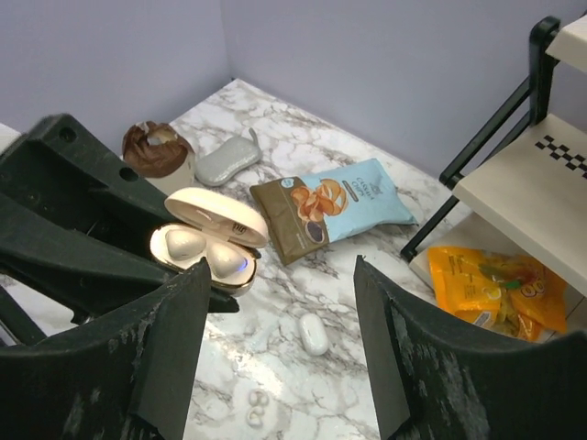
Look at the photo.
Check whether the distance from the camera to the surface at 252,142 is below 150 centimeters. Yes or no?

Yes.

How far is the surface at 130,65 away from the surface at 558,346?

87.1 centimeters.

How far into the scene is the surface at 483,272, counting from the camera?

55.3 centimeters.

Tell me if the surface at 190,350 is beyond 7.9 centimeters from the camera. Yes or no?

Yes.

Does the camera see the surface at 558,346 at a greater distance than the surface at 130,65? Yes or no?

No.

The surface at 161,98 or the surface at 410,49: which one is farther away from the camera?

The surface at 161,98.

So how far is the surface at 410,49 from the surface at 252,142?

37.1 centimeters.

